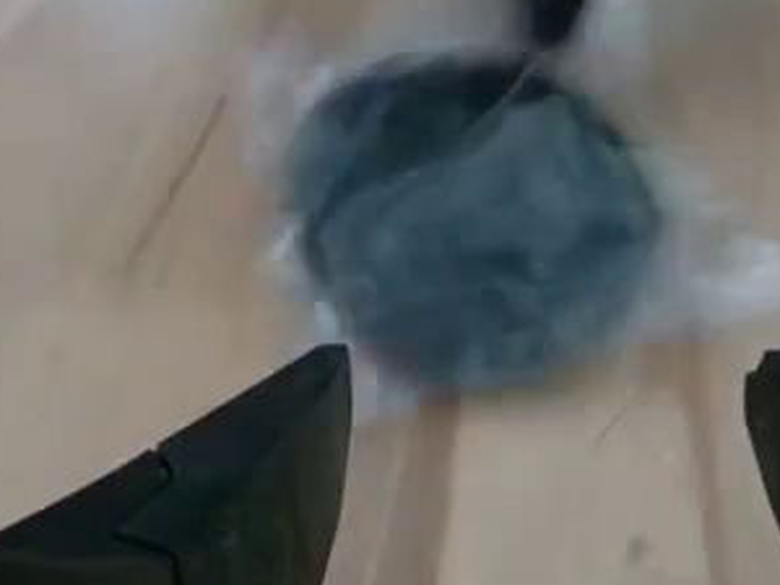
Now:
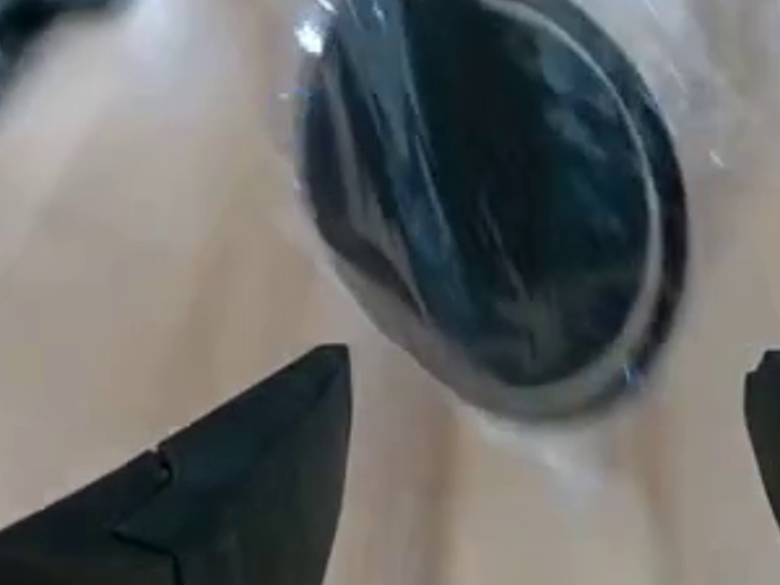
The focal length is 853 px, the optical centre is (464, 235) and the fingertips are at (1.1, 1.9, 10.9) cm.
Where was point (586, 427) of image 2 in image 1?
[610, 354]
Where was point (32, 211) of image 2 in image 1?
out of view
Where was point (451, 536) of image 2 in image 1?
[447, 456]
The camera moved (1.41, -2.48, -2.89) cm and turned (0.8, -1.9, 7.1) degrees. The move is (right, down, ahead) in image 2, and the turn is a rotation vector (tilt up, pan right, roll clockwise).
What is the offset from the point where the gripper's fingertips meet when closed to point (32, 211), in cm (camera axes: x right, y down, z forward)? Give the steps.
Match in image 1: out of view, so can't triangulate
Depth ≈ 26.7 cm
Right of the camera = (x - centre x) × depth / focal length = (32 - 464) × 26.7 / 853 = -13.5 cm
Down from the camera = (y - centre y) × depth / focal length = (211 - 235) × 26.7 / 853 = -0.8 cm
From the fingertips = (right, down, depth) - fingertips = (-13.5, -0.8, 26.7) - (1.1, 1.9, 10.9) = (-14.6, -2.7, 15.8) cm
Is that point where the fingertips would close? no
